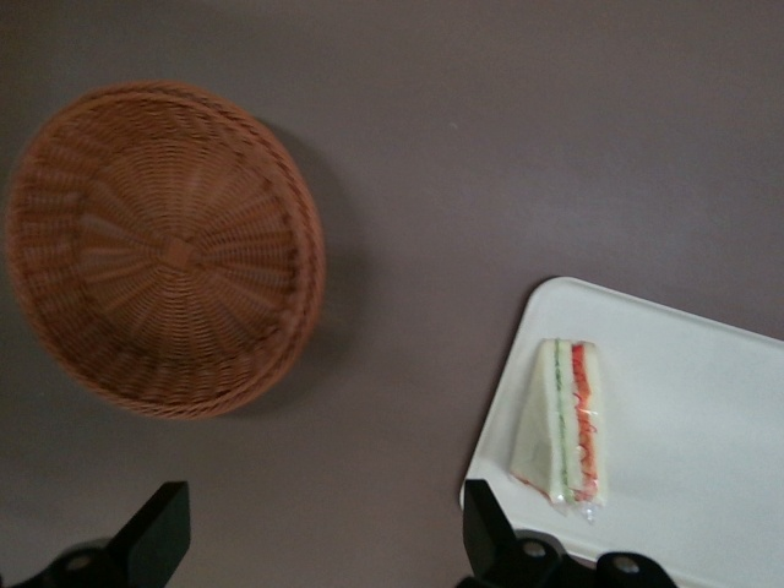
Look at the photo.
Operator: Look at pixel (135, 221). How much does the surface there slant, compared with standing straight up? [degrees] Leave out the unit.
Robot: 90
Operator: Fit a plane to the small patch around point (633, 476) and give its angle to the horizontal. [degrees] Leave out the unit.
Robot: 0
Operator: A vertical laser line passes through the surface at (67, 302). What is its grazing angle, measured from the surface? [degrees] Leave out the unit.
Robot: 37
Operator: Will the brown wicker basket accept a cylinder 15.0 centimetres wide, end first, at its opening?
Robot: yes
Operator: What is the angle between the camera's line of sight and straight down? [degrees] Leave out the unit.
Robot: 9
